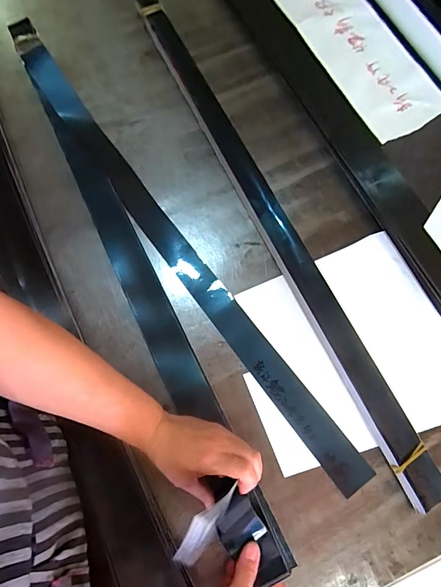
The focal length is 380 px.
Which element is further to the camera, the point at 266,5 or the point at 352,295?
the point at 266,5

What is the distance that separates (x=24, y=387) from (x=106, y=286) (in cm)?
23.6

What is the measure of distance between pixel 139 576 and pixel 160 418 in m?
0.23

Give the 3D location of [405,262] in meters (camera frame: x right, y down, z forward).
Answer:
(0.271, -0.042, 0.536)

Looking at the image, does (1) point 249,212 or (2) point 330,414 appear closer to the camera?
(2) point 330,414

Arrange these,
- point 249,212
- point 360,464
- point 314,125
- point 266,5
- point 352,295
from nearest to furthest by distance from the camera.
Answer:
point 360,464, point 352,295, point 249,212, point 314,125, point 266,5

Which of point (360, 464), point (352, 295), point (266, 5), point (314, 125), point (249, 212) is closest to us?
point (360, 464)

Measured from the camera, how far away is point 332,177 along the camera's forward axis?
0.60 metres

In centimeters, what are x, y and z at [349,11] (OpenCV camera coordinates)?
(22.7, -47.2, 71.3)

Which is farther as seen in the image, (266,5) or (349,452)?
(266,5)

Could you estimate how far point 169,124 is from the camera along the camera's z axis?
662 millimetres

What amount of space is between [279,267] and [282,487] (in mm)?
301

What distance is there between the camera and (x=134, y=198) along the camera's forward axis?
0.60 metres

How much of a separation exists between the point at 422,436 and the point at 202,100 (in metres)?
0.61

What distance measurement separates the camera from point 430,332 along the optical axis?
19.33 inches

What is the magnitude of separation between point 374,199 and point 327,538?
18.78 inches

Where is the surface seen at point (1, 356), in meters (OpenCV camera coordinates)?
(-0.175, 0.055, 0.322)

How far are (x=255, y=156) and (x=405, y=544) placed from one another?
0.59m

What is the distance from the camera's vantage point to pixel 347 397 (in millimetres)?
463

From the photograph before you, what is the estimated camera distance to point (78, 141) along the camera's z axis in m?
0.62

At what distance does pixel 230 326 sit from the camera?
20.61 inches

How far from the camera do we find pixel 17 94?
0.69 m

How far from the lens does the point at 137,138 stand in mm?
660
